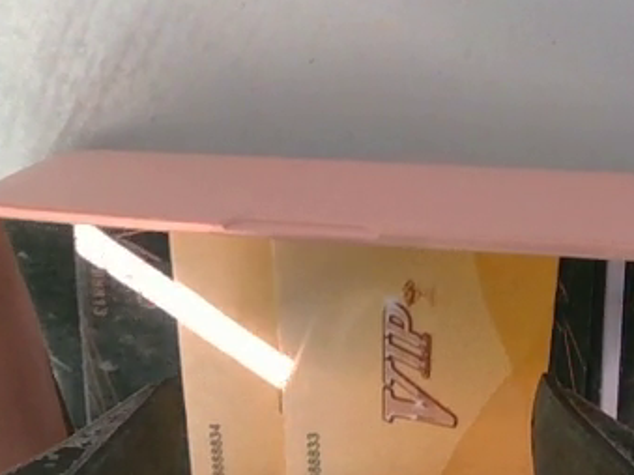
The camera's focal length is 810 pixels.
**Would you say pixel x=273, y=315 is behind pixel x=12, y=144, depth-wise, from the camera's view? Format: JSON**
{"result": false}

**Distance, pixel x=129, y=139 to pixel x=273, y=315? (Unit: cm) Format: JSON**
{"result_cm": 5.3}

**Estimate the distance that separates pixel x=204, y=126 and pixel x=169, y=371. (Unit: cm) Format: JSON**
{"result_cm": 5.3}

**Need depth of pixel x=204, y=126 from the camera. (Unit: cm) Format: JSON**
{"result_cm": 17.4}

**Tell me the distance between pixel x=6, y=199 and pixel x=12, y=144. (Unit: cm) Format: JSON**
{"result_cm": 5.0}

**Give the depth of pixel x=169, y=371 relative to the camera. (Unit: cm) Format: JSON**
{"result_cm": 17.6}

**How far away from the viewer does pixel x=129, y=139 sit? (Unit: cm) Format: JSON**
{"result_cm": 18.1}

